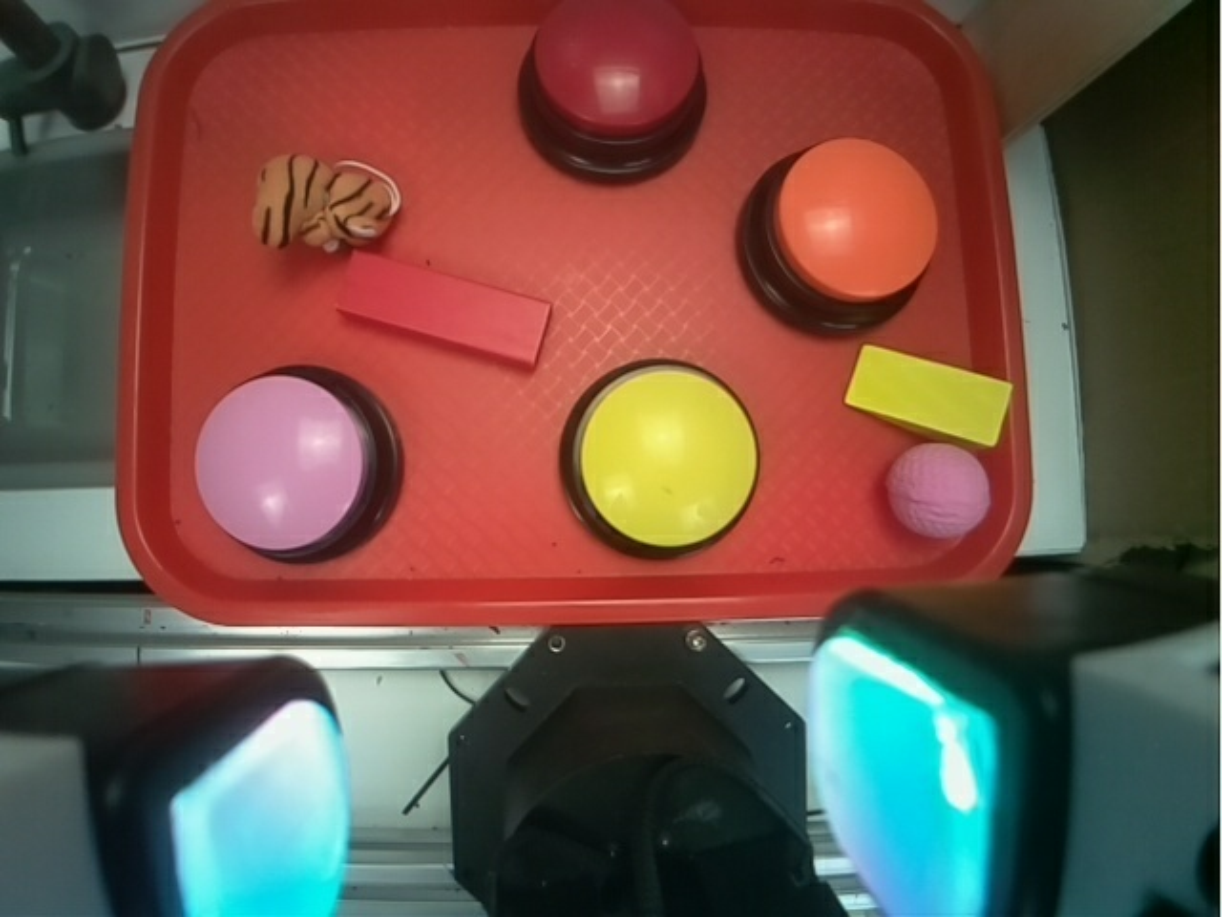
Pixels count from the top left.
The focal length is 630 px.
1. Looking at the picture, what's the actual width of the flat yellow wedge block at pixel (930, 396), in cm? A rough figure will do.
Probably around 3 centimeters.
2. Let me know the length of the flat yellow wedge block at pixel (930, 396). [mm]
Around 67 millimeters long.
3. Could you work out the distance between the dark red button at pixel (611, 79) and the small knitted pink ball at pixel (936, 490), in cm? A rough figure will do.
About 21 centimeters.
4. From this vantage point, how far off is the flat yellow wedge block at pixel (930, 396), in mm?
It's roughly 272 millimeters from the lens.
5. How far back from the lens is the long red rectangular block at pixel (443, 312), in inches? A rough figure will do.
Estimated at 10 inches.
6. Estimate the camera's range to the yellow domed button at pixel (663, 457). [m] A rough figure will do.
0.24 meters from the camera.
